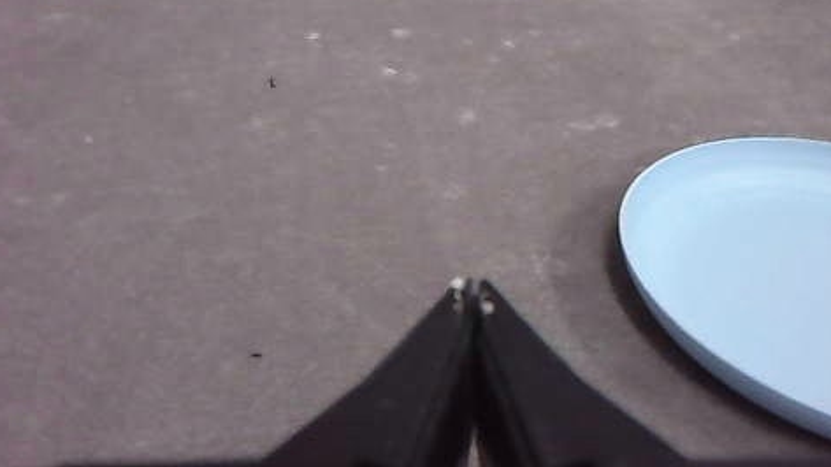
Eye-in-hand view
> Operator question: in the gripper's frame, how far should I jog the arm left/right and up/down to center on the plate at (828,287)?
right 15.5 cm / down 10.8 cm
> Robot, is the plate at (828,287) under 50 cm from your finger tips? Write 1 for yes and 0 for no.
1
